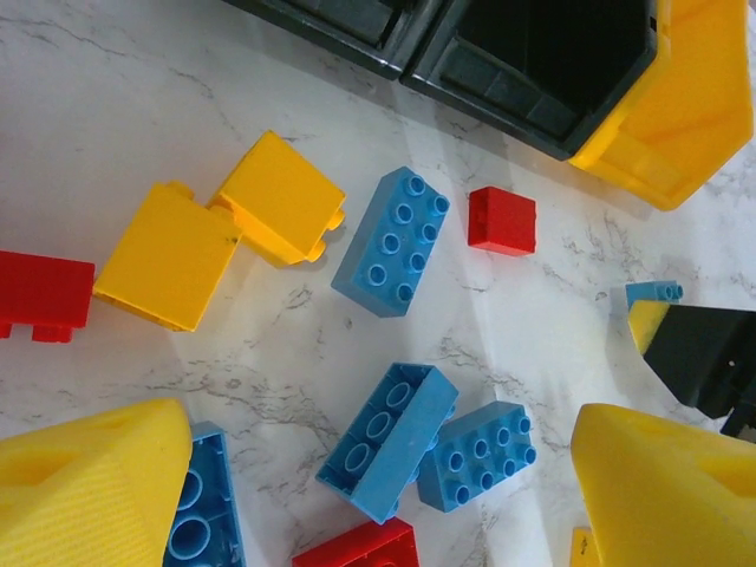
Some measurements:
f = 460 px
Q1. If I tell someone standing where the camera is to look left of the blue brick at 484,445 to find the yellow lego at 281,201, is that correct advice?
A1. yes

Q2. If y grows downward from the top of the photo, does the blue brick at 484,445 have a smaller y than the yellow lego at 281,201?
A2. no

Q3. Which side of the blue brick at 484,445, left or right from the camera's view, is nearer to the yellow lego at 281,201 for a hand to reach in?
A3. left

